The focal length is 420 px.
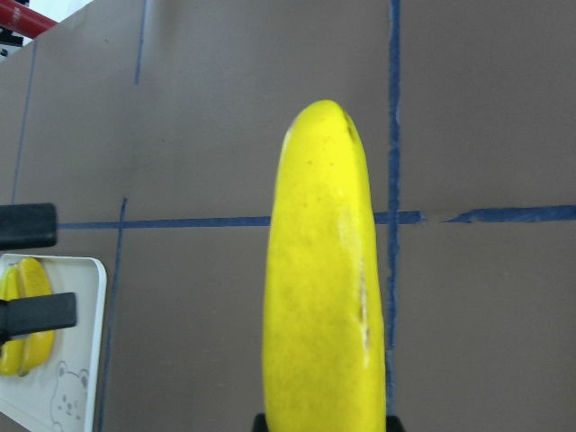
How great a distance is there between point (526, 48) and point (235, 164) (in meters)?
0.291

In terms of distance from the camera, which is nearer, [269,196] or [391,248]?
[391,248]

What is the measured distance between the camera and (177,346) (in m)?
0.480

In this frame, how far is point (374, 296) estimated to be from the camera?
11.4cm

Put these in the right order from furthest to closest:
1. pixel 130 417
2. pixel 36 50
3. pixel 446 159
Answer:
pixel 36 50 → pixel 130 417 → pixel 446 159

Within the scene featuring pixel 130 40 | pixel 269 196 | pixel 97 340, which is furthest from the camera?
pixel 130 40

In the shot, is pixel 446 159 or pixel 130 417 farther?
pixel 130 417

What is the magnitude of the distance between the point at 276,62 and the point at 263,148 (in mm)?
95

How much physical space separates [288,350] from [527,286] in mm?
231

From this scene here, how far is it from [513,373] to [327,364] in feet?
0.754

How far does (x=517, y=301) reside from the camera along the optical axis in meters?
0.282

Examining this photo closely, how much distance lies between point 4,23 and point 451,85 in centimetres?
108.0

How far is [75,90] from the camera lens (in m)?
0.735

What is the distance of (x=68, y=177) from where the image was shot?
0.703 m

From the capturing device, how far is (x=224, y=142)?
0.480 meters

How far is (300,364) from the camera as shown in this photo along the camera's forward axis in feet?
0.364

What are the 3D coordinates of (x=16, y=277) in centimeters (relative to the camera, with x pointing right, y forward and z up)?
(-45.2, 68.9, -10.5)

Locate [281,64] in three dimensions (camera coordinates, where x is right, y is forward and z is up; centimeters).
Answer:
(-0.8, 44.3, 16.0)

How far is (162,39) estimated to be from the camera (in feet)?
1.927

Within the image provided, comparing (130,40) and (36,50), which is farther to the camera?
(36,50)

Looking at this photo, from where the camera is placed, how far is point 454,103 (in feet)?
1.070

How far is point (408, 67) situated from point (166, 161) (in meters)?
0.326

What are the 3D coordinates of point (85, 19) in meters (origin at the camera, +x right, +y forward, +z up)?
(-0.365, 0.746, 0.351)
